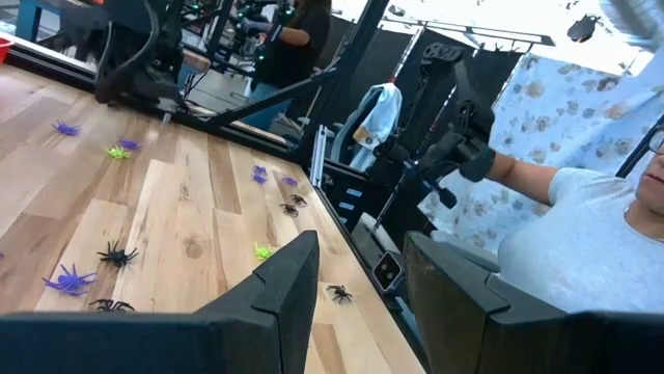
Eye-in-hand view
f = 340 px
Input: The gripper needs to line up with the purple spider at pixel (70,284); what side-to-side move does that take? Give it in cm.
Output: 22.4 centimeters to the left
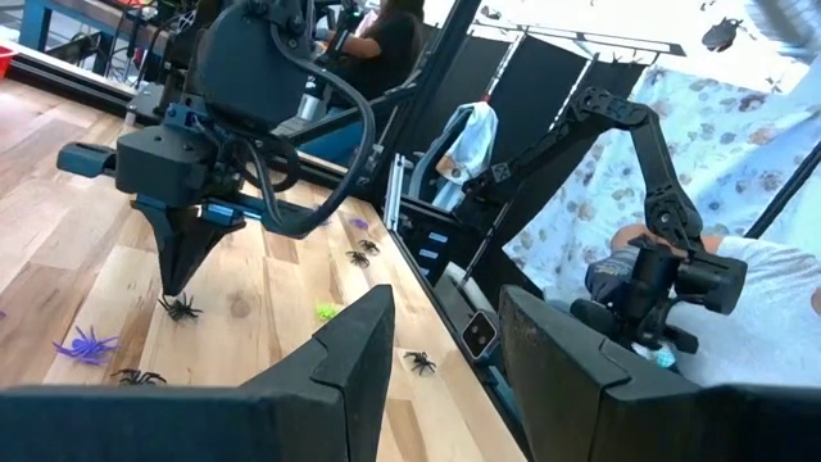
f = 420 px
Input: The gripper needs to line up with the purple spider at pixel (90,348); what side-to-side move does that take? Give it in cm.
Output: 22.3 centimeters to the left
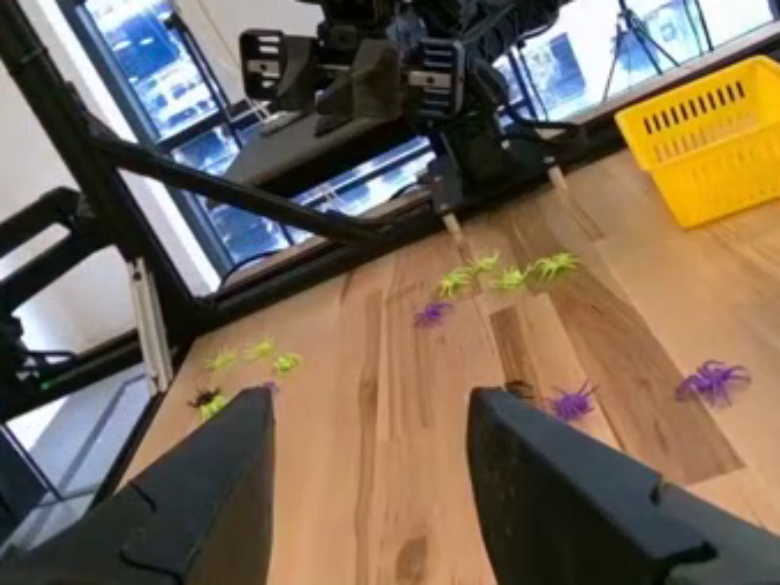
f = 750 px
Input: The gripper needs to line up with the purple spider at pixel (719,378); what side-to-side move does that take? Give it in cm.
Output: 19.3 centimeters to the right
